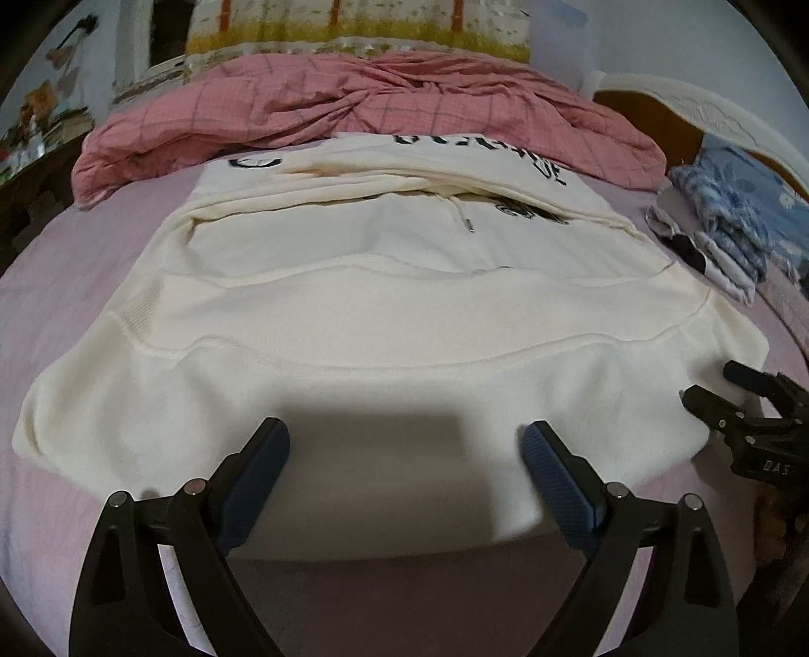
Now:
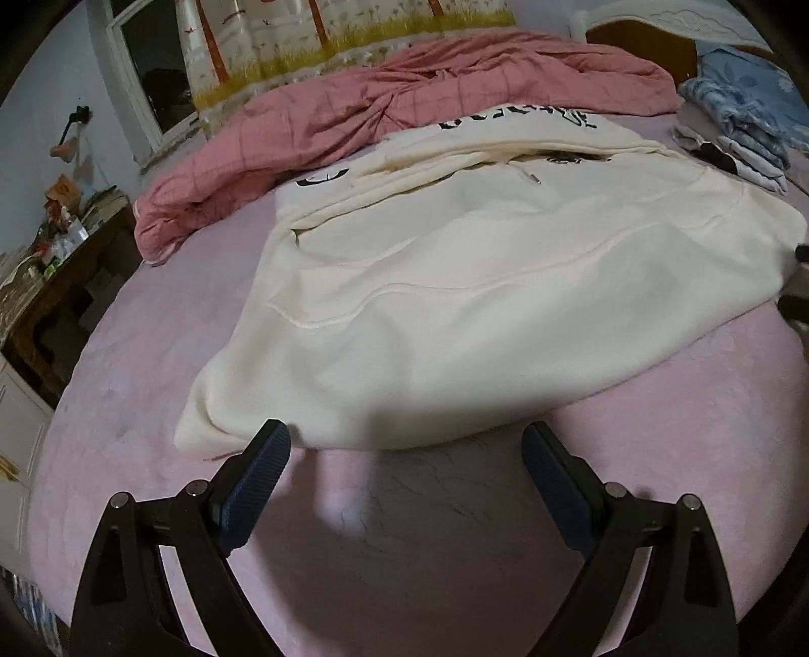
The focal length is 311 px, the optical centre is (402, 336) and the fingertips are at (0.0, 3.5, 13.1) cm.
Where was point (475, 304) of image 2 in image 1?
[314, 393]
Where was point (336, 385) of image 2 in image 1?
[134, 449]
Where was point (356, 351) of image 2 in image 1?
[164, 411]
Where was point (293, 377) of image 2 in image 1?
[98, 424]
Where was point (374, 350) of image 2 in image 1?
[181, 415]
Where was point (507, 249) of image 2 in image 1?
[383, 318]
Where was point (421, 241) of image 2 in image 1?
[292, 277]
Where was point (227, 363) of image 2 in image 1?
[56, 381]
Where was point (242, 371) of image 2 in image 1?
[66, 393]
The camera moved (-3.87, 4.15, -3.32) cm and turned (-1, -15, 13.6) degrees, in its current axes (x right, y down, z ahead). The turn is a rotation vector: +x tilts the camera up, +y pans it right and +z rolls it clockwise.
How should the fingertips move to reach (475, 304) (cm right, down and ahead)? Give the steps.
Match in image 1: (314, 393)
Lens distortion: small
With the camera's turn undone = (314, 393) rotated by (1, 15, -13.6) degrees = (412, 395)
Shift in y = 395 − 304 = 91 px
Pixels from centre = 395 − 336 = 59 px
Depth = (focal length × move down − pixels from centre × move ahead) / shift = (311 × 4.15 − 59 × (-3.32)) / 91 = (1290.65 − (-195.88)) / 91 = 1486.53 / 91 = 16.3 cm
Right of the camera = (x − centre x) × depth / focal length = (475 − 402) × 16.3 / 311 = 3.8 cm
Down from the camera = (y − centre y) × depth / focal length = (304 − 336) × 16.3 / 311 = -1.7 cm
From the fingertips = (right, down, depth) − fingertips = (3.8, -1.7, 16.3) − (0.0, 3.5, 13.1) = (3.8, -5.2, 3.2) cm
Would closing now pinch that exact spot? no
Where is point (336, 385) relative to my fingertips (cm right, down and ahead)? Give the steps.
Match in image 1: (134, 449)
Lens distortion: too large to triangulate
Depth ≈ 13.9 cm
Right of the camera = (x − centre x) × depth / focal length = (336 − 402) × 13.9 / 311 = -2.9 cm
Down from the camera = (y − centre y) × depth / focal length = (385 − 336) × 13.9 / 311 = 2.2 cm
From the fingertips = (right, down, depth) − fingertips = (-2.9, 2.2, 13.9) − (0.0, 3.5, 13.1) = (-2.9, -1.3, 0.8) cm
Would closing now pinch that exact spot? maybe
